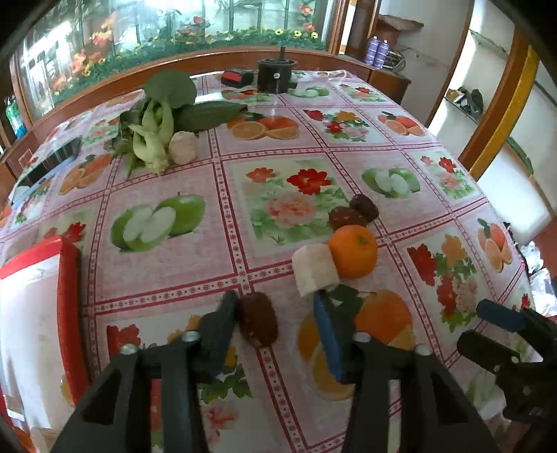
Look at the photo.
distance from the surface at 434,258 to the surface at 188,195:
228 millimetres
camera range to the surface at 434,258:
158 millimetres
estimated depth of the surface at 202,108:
232 millimetres
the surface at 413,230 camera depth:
172 millimetres
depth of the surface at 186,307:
120 millimetres
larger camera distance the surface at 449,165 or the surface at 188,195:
the surface at 449,165
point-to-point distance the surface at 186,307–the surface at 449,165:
380 millimetres
